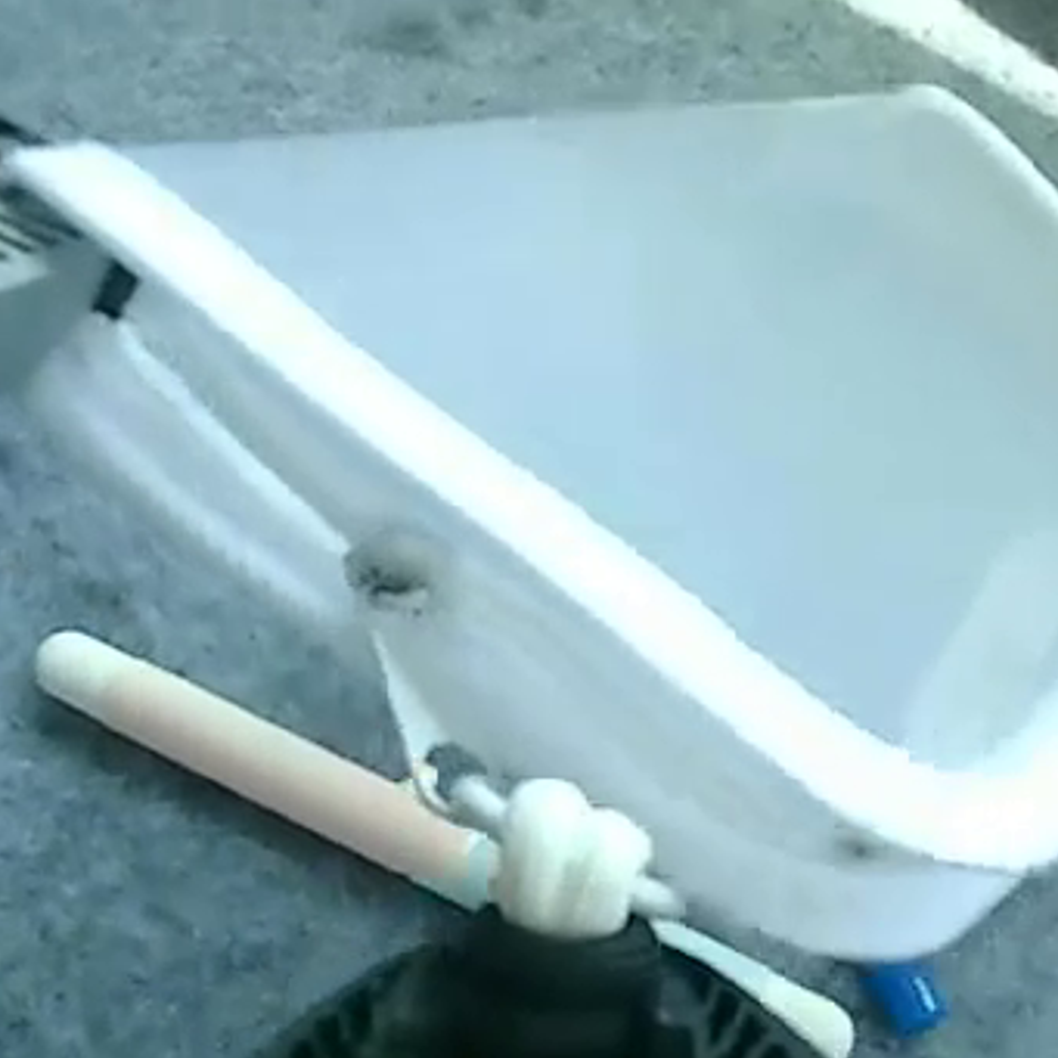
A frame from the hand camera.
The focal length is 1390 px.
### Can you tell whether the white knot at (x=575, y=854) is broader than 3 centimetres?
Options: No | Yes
No

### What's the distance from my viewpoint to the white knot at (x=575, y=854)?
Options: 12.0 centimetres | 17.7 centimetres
12.0 centimetres

